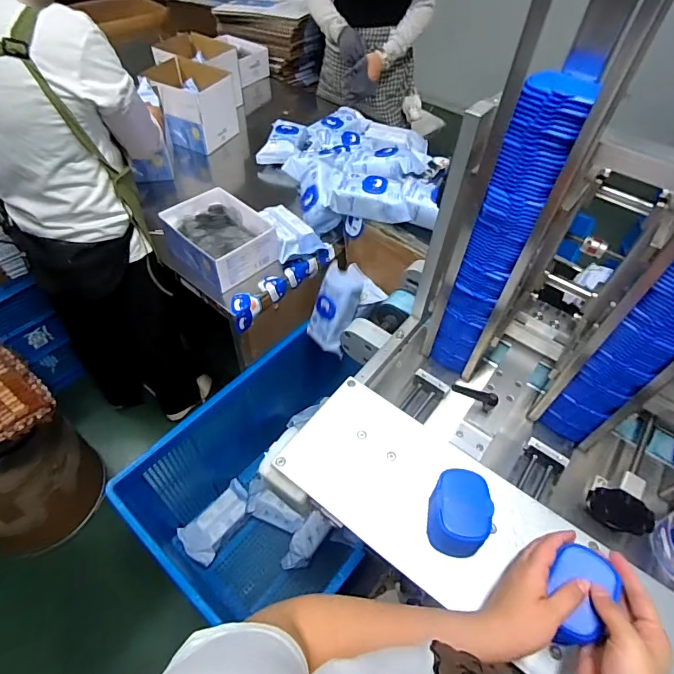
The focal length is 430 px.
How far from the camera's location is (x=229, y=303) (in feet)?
3.58

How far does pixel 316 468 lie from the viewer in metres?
0.57

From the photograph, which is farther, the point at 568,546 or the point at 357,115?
the point at 357,115

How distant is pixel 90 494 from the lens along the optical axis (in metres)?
1.37

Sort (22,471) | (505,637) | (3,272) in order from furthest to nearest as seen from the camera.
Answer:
(3,272)
(22,471)
(505,637)

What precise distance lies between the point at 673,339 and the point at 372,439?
1.220 feet

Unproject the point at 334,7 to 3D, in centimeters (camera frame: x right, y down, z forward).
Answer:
(-0.9, -116.7, 152.8)

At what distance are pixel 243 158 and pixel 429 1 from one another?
0.83 m

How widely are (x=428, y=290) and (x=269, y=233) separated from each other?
0.55 meters

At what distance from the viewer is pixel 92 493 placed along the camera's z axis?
137.9cm

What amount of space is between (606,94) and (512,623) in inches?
19.12

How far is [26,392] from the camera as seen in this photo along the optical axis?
1.04 m

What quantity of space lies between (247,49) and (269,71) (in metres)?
0.13

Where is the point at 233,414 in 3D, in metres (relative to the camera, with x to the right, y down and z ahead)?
(-0.310, 0.232, 1.294)

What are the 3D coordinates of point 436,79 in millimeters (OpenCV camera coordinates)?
(373, -965, 1618)

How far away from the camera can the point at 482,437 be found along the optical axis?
0.62 m

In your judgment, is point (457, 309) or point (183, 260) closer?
point (457, 309)

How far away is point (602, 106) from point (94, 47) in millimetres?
890

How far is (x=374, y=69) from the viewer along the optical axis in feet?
4.90

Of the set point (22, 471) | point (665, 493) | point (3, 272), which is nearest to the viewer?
point (665, 493)

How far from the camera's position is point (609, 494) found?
552 mm

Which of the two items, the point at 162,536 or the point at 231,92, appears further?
the point at 231,92

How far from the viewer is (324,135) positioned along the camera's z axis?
4.806ft
